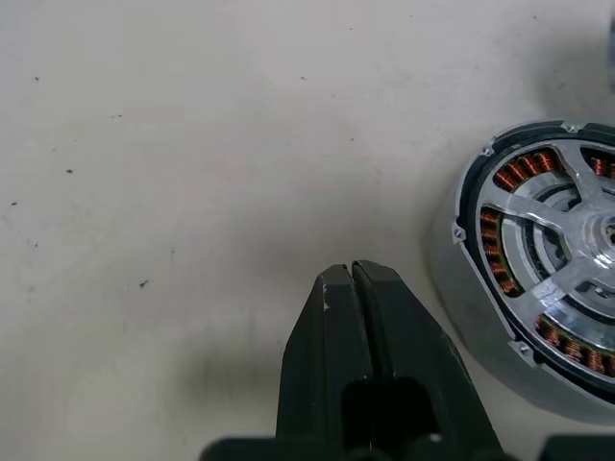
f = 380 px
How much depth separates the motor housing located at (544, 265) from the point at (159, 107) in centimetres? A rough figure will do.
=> 4 centimeters
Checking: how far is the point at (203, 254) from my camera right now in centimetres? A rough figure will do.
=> 12 centimeters
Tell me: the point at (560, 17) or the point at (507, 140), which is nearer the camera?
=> the point at (507, 140)
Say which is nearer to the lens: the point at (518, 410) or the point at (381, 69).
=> the point at (518, 410)
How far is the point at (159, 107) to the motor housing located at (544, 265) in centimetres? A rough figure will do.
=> 14 centimeters
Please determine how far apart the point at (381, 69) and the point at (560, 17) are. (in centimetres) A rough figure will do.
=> 11 centimeters
